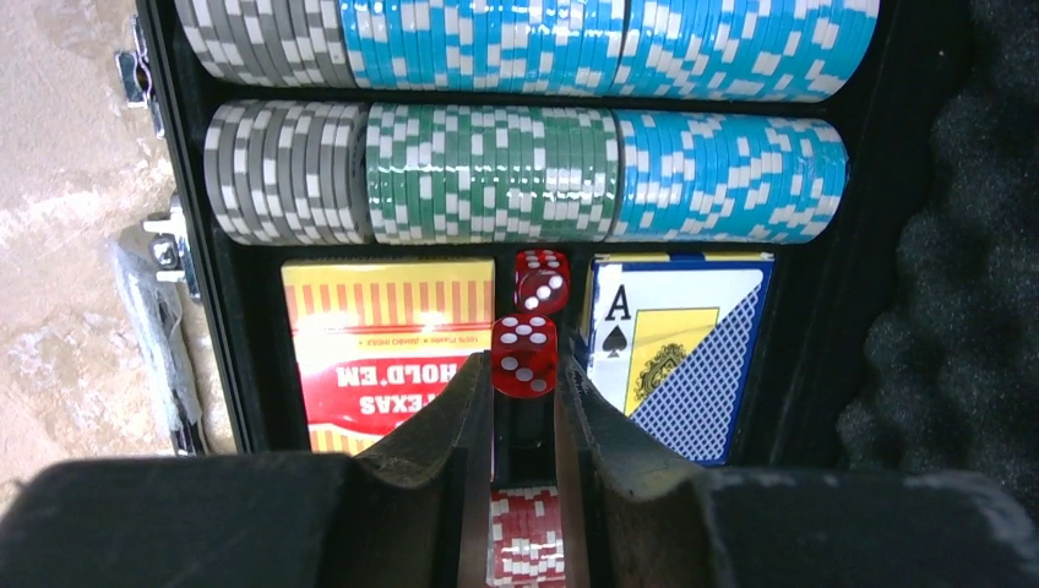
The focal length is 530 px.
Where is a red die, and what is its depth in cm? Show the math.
Pixel: (525, 343)
Opposite edges: (525, 315), (525, 397)
Span in pixels = 397 - 315 = 82 px
Real span ~ 2.2 cm
Depth = focal length * real span / span in pixels = 530 * 2.2 / 82 = 14.2 cm
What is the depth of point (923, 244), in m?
0.165
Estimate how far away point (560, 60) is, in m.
0.133
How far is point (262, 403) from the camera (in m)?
0.164
